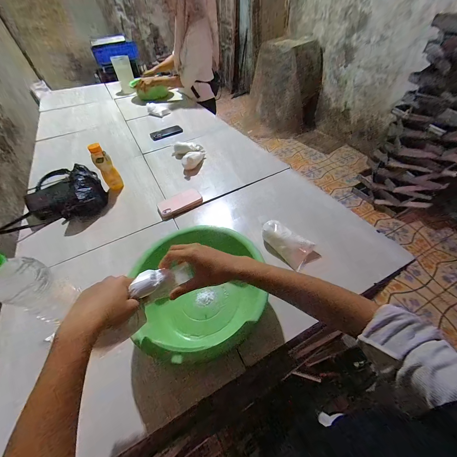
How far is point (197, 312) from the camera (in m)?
0.440
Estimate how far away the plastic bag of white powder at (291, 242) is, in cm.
57.3
